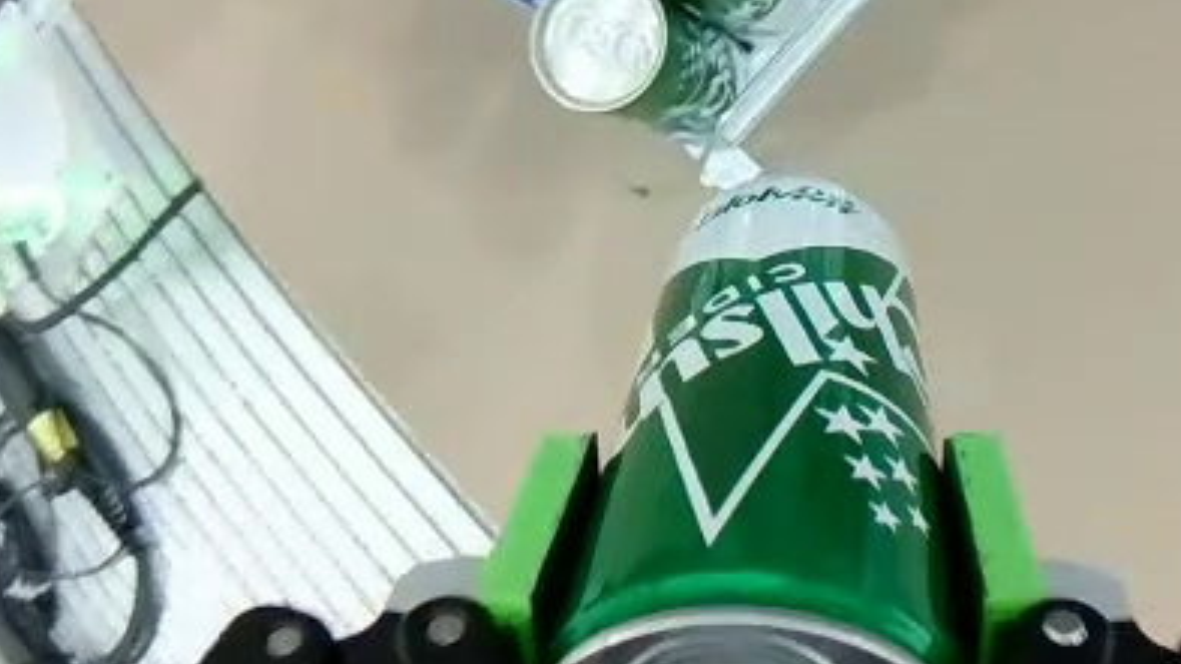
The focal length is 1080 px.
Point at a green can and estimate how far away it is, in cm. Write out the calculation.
Pixel: (611, 46)
Opposite edges: (600, 113), (667, 7)
Size in pixels = √((667 − 600)² + (113 − 7)²) = 125 px
Actual size ≈ 4.4 cm
Distance from the camera = focal length × actual size ÷ size in pixels = 1080 × 4.4 ÷ 125 = 38.0 cm
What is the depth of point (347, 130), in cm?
56.6
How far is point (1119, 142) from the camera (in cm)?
46.9
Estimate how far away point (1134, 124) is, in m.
0.467
